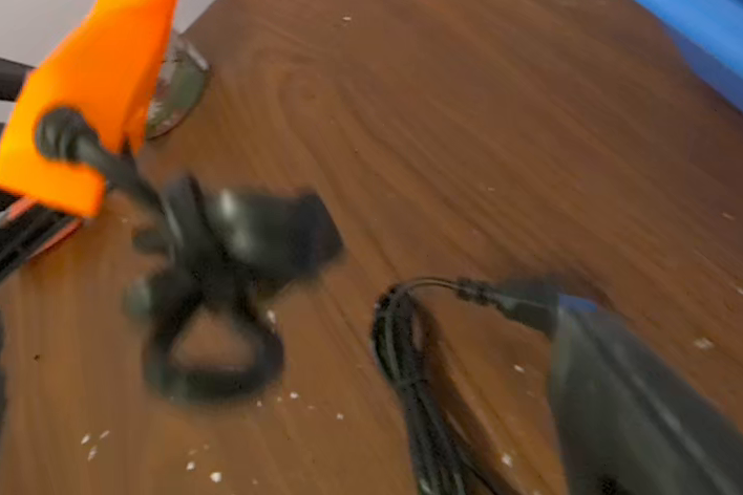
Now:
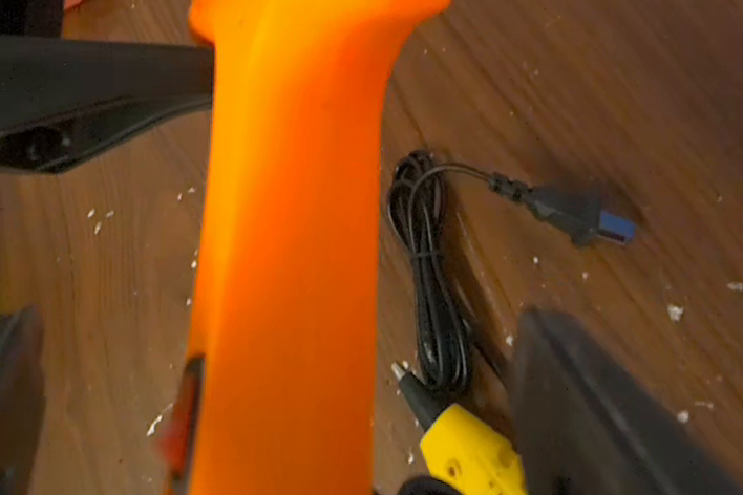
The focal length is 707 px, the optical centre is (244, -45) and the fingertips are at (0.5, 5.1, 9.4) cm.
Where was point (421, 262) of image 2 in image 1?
[406, 391]
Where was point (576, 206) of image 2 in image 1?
[535, 290]
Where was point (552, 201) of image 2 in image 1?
[514, 292]
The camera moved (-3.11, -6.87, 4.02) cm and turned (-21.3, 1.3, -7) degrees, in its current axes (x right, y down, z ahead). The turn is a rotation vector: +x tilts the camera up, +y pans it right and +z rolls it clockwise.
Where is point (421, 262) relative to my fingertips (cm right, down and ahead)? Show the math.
Match in image 1: (406, 391)
Lens distortion: small
Without the rotation = (406, 391) rotated by (21.3, -1.3, 7) degrees = (336, 96)
Disparity in y = 96 - 262 = -166 px
Pixels from centre = 96 - (-45) = 141 px
Depth = (focal length * move down - pixels from centre * move ahead) / disparity = (707 * (-6.87) - 141 * 4.02) / (-166) = (-4857.09 - 566.82) / (-166) = -5423.91 / (-166) = 32.7 cm
Right of the camera ~ 8.1 cm
Down from the camera ~ 13.3 cm
Offset = (right, down, depth) - fingertips = (8.1, 13.3, 32.7) - (0.5, 5.1, 9.4) = (7.6, 8.2, 23.3) cm
Between the fingers? no
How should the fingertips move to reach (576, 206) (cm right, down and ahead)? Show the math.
Match in image 1: (535, 290)
Lens distortion: small
Without the rotation = (535, 290) rotated by (21.3, -1.3, 7) degrees = (465, 32)
Disparity in y = 32 - 206 = -174 px
Pixels from centre = 32 - (-45) = 77 px
Depth = (focal length * move down - pixels from centre * move ahead) / disparity = (707 * (-6.87) - 77 * 4.02) / (-174) = (-4857.09 - 309.54) / (-174) = -5166.63 / (-174) = 29.7 cm
Right of the camera ~ 13.9 cm
Down from the camera ~ 9.8 cm
Offset = (right, down, depth) - fingertips = (13.9, 9.8, 29.7) - (0.5, 5.1, 9.4) = (13.4, 4.7, 20.3) cm
Between the fingers? no
